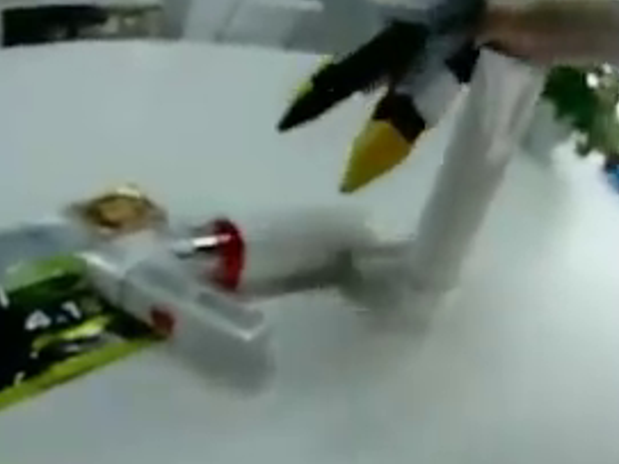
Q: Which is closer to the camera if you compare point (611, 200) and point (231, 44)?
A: point (611, 200)
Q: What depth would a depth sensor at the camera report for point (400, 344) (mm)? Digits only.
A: 311
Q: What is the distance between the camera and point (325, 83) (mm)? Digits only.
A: 353
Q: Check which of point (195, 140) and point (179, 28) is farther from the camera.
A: point (179, 28)
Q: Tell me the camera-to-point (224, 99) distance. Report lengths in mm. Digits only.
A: 697
